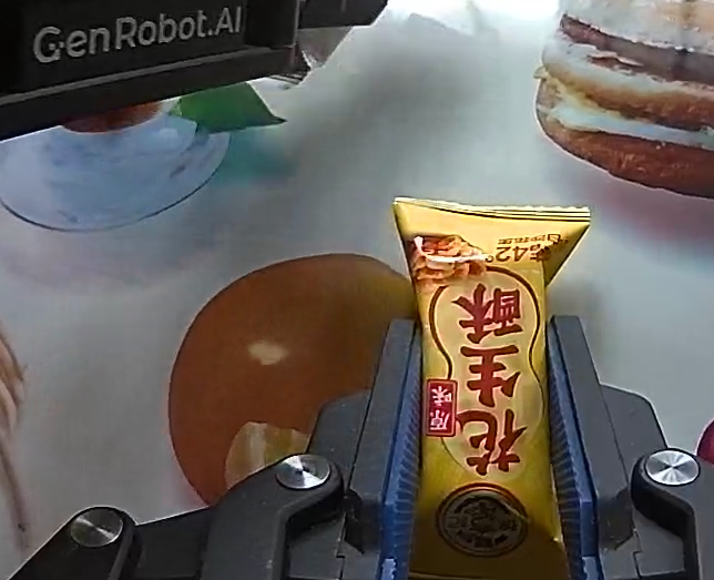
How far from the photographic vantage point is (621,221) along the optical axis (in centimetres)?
13.7

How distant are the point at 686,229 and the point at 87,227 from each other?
0.157 meters

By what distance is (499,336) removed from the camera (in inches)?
4.21

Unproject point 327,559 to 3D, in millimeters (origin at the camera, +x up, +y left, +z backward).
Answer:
(-31, 4, -74)

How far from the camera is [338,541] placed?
0.077 metres

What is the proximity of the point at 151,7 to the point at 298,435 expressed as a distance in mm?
94

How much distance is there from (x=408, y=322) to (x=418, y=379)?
14 mm

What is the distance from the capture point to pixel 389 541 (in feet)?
0.250

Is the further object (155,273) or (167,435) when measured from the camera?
(155,273)

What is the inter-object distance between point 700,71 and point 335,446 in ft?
0.414

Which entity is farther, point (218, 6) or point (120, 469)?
point (120, 469)

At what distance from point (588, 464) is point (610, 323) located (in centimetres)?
5.7

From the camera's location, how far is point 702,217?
0.131 m

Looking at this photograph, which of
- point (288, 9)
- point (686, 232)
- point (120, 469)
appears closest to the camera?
point (288, 9)

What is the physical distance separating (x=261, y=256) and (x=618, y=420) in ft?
0.320

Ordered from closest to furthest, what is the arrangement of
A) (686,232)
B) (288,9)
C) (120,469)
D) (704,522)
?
(704,522), (288,9), (686,232), (120,469)

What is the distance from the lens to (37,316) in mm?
179

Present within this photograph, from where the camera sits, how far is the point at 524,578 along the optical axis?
0.320 feet

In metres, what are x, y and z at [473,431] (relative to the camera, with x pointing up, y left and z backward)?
(-0.022, -0.017, -0.101)

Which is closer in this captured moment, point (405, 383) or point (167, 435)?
point (405, 383)

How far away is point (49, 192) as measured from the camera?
0.199 meters

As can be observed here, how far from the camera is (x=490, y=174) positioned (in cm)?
15.2

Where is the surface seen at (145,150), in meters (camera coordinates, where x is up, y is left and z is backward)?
(0.039, 0.063, -0.192)
